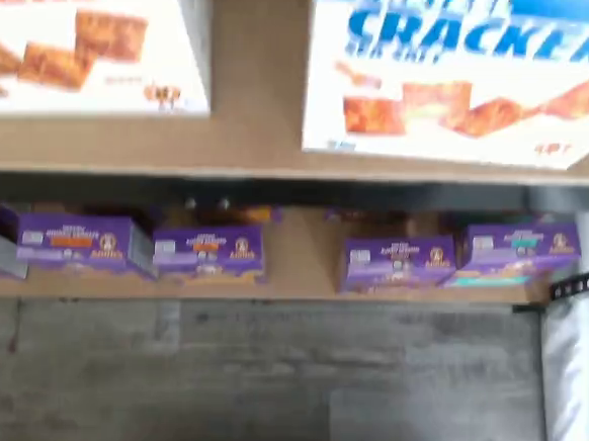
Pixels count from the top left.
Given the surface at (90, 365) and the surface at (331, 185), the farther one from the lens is the surface at (90, 365).
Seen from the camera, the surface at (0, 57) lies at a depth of 10.3 inches.
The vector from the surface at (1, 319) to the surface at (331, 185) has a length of 33.7 inches.
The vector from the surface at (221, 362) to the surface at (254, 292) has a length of 5.6 inches.
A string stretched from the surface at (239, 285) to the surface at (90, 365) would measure 11.2 inches.
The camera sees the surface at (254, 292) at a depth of 37.5 inches.
